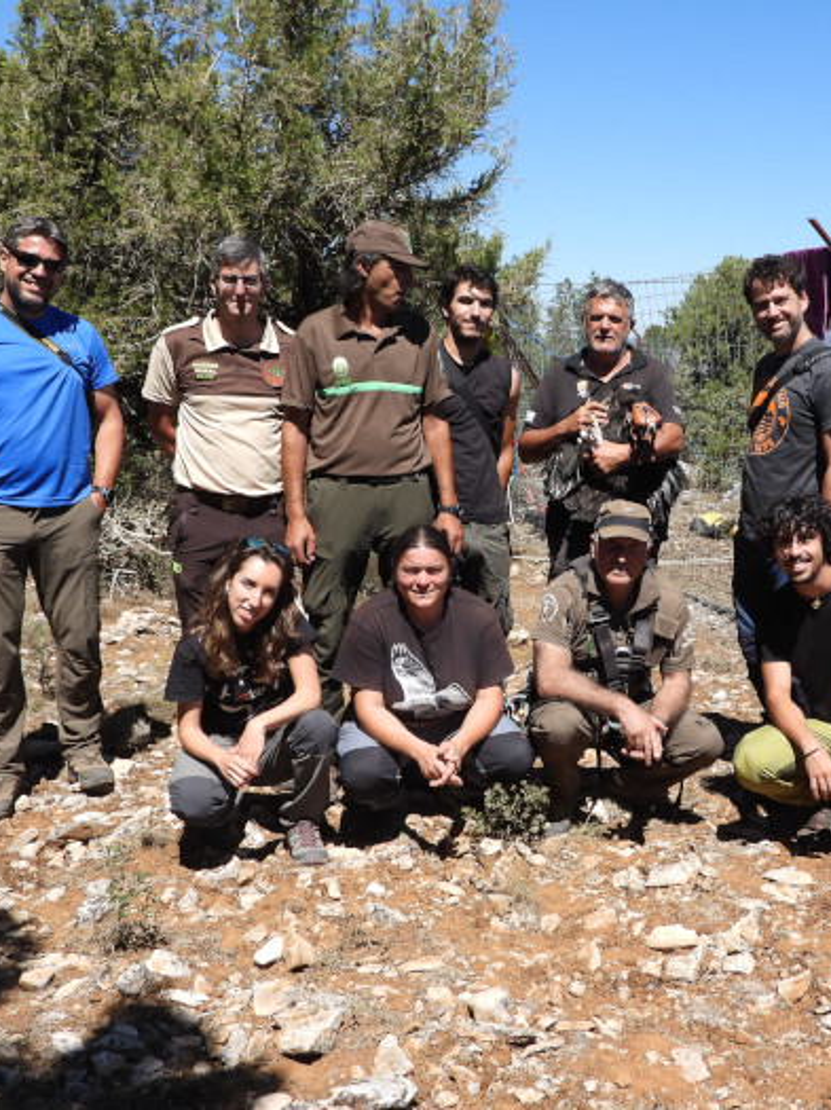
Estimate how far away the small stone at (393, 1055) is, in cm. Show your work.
Edges: (391, 1033), (391, 1076)
Real size: about 11.6 cm
Size in pixels = 1076 - 1033 = 43 px
Focal length: about 1010 px
Distance from the camera = focal length * real size / size in pixels = 1010 * 11.6 / 43 = 272.5 cm
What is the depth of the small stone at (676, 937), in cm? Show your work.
Edges: (645, 941), (698, 935)
Real size: about 17.8 cm
Size in pixels = sqrt((698 - 645)^2 + (941 - 935)^2) = 53 px
Distance from the camera = focal length * real size / size in pixels = 1010 * 17.8 / 53 = 339.2 cm
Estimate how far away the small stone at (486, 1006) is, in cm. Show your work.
Edges: (466, 1005), (512, 1005)
Real size: about 13.5 cm
Size in pixels = 512 - 466 = 46 px
Distance from the camera = focal length * real size / size in pixels = 1010 * 13.5 / 46 = 296.4 cm
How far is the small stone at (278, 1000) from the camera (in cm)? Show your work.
Edges: (251, 997), (300, 997)
Real size: about 14.7 cm
Size in pixels = 300 - 251 = 49 px
Distance from the camera = focal length * real size / size in pixels = 1010 * 14.7 / 49 = 303.0 cm
